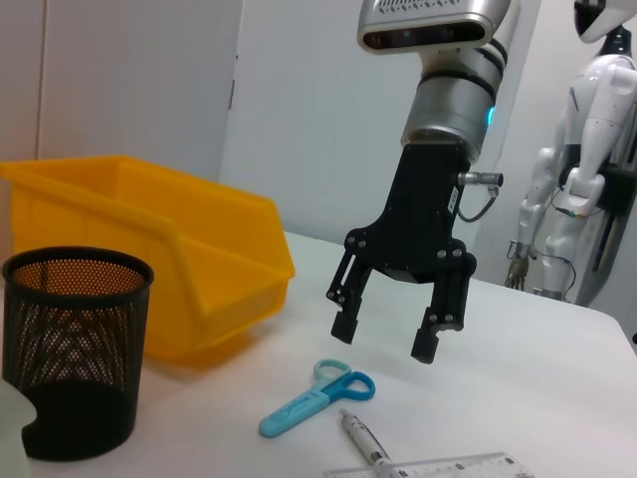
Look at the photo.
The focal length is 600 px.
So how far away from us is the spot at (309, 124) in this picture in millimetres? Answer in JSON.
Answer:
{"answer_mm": 897}
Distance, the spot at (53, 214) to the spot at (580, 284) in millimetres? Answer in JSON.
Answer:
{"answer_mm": 1820}
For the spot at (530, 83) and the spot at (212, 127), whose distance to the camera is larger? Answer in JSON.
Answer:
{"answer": "spot at (530, 83)"}
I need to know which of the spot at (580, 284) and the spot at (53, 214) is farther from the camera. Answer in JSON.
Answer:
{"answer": "spot at (580, 284)"}
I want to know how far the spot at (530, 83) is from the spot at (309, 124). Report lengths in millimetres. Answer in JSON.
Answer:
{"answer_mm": 1857}
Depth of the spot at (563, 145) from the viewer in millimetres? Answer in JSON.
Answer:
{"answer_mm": 2062}
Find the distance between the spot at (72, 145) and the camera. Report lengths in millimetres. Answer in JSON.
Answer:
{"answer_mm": 601}
